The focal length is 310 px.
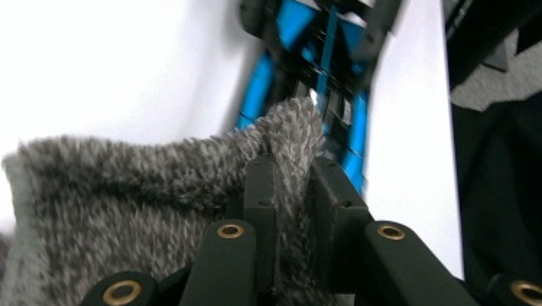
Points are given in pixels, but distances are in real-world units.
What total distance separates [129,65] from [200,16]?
2.11 inches

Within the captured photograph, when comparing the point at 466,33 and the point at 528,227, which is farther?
the point at 466,33

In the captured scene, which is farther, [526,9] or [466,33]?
[466,33]

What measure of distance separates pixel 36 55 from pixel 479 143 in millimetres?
358

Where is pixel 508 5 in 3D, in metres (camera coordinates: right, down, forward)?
(0.267, -0.167, 0.362)

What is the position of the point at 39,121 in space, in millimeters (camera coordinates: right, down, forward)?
(-110, -15, 146)

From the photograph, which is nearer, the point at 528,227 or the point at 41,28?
the point at 41,28

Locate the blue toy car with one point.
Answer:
[310, 67]

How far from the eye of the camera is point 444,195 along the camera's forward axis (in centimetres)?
17.7

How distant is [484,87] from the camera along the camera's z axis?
1151 mm

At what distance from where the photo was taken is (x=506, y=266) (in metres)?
0.23

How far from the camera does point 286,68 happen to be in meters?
0.15

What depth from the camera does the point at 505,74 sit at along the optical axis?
1199 mm

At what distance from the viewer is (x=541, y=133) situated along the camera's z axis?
286 mm

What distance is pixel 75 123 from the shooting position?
14.9cm

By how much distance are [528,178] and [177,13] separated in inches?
11.83

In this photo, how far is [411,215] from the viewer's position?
168 millimetres

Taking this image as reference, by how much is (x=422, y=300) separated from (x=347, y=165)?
0.09 metres
